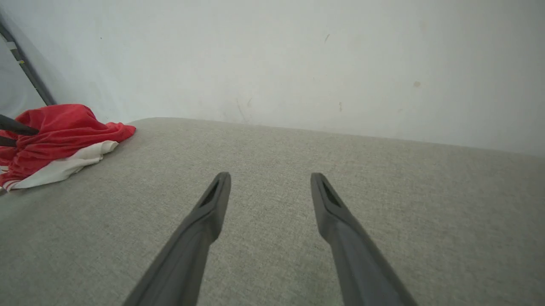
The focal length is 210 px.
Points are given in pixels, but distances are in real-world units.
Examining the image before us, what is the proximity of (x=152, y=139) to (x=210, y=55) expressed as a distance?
0.266m

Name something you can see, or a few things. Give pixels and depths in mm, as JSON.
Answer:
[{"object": "garment", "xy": [55, 131], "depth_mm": 297}, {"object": "pale wall", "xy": [297, 55], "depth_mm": 415}]

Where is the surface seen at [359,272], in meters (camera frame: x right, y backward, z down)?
(0.027, -0.063, 0.036)

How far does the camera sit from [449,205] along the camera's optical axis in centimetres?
16.7

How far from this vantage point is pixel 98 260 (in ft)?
0.540

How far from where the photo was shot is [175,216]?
0.628 feet

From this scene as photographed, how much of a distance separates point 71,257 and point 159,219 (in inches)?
3.03

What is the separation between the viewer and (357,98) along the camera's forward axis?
40.4 centimetres

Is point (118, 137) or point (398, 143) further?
point (118, 137)

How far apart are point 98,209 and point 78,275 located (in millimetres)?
77

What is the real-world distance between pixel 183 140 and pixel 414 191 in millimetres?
321

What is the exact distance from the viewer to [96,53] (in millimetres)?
756

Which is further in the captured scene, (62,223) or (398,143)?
(398,143)

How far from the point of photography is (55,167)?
0.292 metres

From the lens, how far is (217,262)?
0.149m

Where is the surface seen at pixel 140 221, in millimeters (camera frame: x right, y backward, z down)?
(-121, -193, 65)

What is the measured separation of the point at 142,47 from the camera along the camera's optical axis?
0.619 metres

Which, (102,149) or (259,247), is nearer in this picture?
(259,247)
